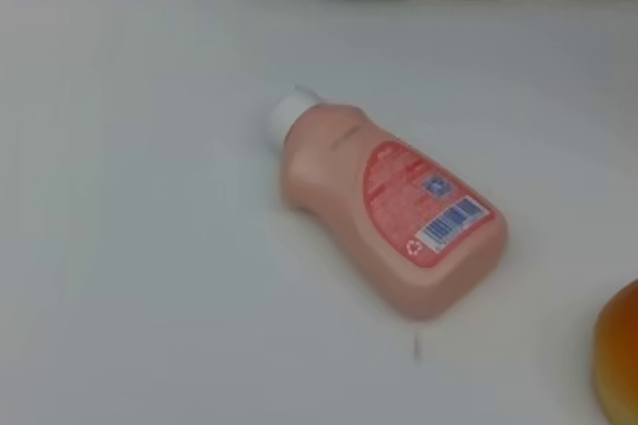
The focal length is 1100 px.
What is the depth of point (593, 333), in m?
0.39
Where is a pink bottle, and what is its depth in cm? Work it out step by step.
Position in the image: (420, 232)
Edges: (336, 236), (418, 152)
Span in the image = sqrt((418 - 336)^2 + (236 - 152)^2) = 117 px
Actual span: about 4.7 cm
Distance = focal length * actual span / span in the image = 1100 * 4.7 / 117 = 44.2 cm
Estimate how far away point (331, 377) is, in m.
0.41
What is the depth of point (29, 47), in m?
0.51
